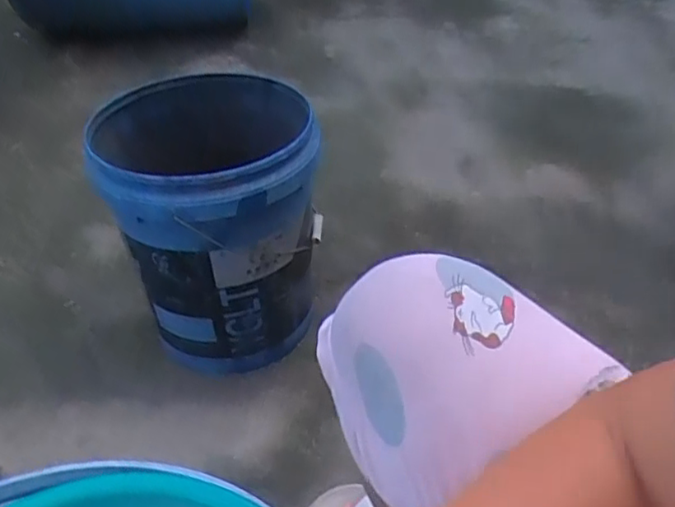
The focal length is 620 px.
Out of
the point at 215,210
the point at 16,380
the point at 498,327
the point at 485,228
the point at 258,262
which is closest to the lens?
the point at 498,327

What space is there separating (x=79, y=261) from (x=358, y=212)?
0.57 m

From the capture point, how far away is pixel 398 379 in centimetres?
37.0

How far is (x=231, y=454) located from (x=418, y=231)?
2.084 feet

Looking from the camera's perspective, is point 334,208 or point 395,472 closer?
point 395,472

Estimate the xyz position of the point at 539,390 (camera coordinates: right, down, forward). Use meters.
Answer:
(0.118, 0.080, 0.360)

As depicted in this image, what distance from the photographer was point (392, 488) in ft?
1.31

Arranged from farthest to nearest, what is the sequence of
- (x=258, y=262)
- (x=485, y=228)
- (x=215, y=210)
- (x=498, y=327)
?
(x=485, y=228), (x=258, y=262), (x=215, y=210), (x=498, y=327)

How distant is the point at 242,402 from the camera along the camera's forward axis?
0.94 metres

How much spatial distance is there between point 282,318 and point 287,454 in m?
0.20

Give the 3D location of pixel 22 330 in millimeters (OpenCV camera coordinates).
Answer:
(-531, 130, 1039)

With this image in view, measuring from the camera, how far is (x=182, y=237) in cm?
77.2

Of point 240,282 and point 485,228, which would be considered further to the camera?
point 485,228

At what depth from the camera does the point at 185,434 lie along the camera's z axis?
906mm

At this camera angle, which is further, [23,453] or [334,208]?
[334,208]

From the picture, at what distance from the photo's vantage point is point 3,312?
109.0cm

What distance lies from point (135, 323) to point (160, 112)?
0.40m

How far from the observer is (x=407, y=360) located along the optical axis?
367mm

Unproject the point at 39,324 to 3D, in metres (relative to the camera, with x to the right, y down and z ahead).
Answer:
(-0.509, 0.121, 1.051)

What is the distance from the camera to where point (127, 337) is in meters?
1.09

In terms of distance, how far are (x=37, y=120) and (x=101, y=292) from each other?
0.56 m

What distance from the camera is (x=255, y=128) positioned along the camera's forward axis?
98.8cm

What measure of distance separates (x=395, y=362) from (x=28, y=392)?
0.79 metres
